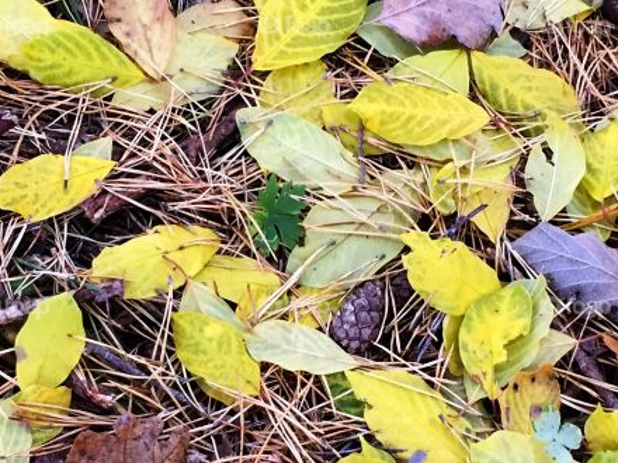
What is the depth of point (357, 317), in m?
0.785
